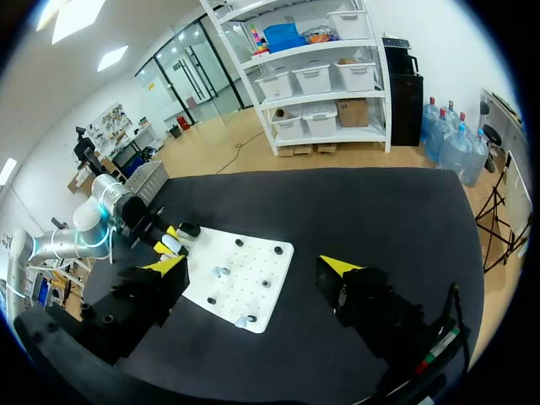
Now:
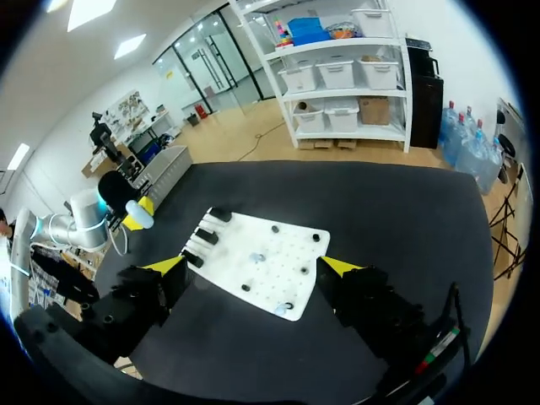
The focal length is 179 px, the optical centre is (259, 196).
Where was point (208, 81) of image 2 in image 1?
[190, 92]
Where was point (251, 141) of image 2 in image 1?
[231, 151]
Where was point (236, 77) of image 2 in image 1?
[216, 87]
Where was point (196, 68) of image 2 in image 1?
[177, 79]
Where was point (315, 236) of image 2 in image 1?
[277, 249]
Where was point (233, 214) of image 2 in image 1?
[201, 229]
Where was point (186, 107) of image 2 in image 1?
[169, 119]
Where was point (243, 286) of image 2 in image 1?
[209, 299]
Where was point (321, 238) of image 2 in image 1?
[283, 250]
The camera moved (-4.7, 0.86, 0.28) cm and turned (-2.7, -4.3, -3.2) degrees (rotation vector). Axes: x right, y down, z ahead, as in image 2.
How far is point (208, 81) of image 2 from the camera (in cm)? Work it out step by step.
Match in image 1: (190, 92)
Lens distortion: too large to triangulate
Depth by eye: about 346.5 cm
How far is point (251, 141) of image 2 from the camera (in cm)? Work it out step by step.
Match in image 1: (231, 151)
Lens distortion: small
Corrected for the turn = (231, 151) rotated by (2.7, 4.3, 3.2) degrees = (247, 141)
Disparity in x = 247 - 251 = -4 px, too small to triangulate
Depth by eye: about 227.9 cm
